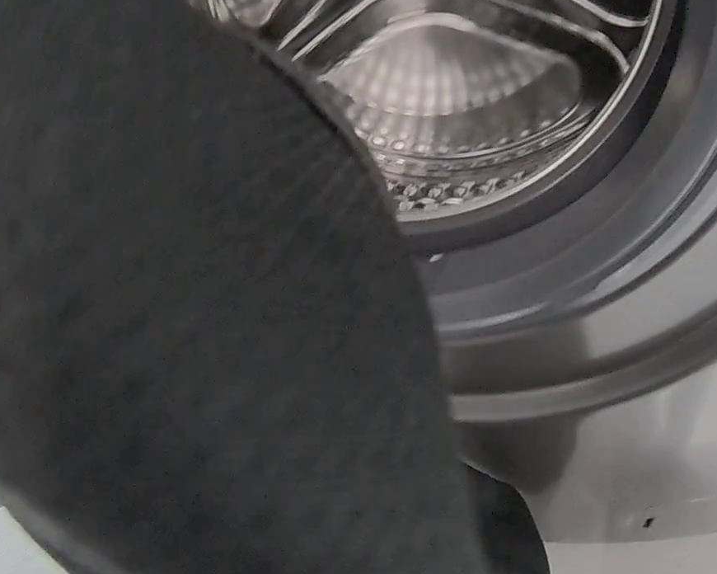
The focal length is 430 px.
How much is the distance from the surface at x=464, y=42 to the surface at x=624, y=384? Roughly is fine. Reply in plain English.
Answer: ~328 millimetres
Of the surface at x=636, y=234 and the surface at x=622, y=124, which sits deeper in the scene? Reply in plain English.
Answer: The farther one is the surface at x=622, y=124.
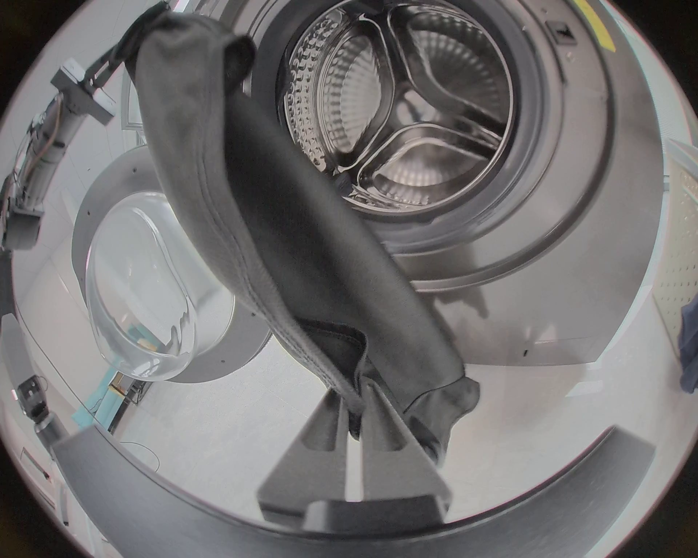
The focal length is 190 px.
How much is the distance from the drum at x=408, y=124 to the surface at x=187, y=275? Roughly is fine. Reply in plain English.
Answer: ~488 millimetres
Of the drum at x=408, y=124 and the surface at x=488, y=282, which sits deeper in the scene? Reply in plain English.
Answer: The farther one is the drum at x=408, y=124.
